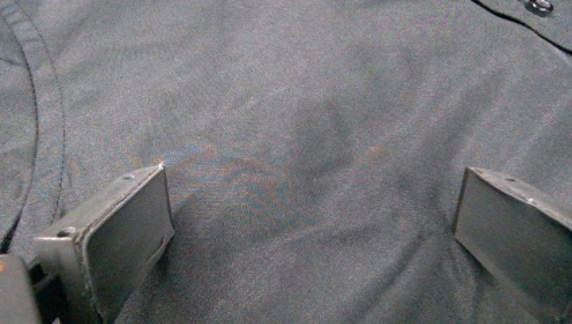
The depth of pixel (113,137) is 0.11 metres.
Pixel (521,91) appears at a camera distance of 0.11 metres.
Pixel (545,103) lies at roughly 0.11 metres from the camera.
